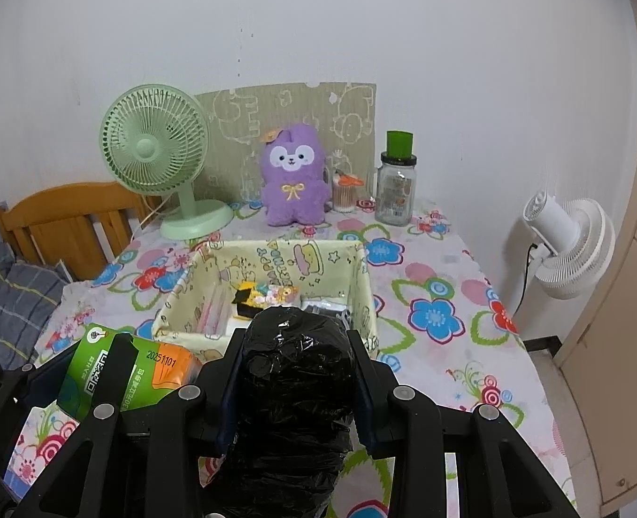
Query: Quick one: depth of the purple plush toy at <293, 177>, in centimeters? Roughly is fine.
Result: Around 55 centimetres.
Query: In this image, which is closer: the green lid at <399, 145> or the cotton swab cup at <345, 191>?
Result: The green lid, I think.
Query: Does the green desk fan at <157, 154> lie farther from the camera than the cream fabric-lined basket at <186, 290>?
Result: Yes.
Query: What's the distance from my viewpoint to point <364, 466>, in centimeters? Roughly is fine.
Result: Estimated at 21 centimetres.
